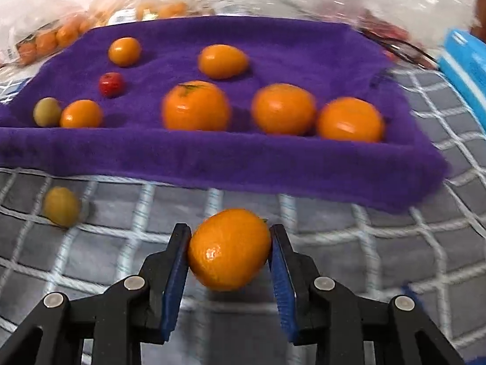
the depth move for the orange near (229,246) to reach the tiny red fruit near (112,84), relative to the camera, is farther
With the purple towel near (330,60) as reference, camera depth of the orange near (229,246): closer.
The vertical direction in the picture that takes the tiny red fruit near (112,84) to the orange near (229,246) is down.
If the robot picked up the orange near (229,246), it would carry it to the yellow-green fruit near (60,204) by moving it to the left in the frame.
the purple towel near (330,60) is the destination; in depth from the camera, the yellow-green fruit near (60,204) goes farther
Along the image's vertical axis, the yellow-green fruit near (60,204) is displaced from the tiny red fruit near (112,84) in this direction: down.
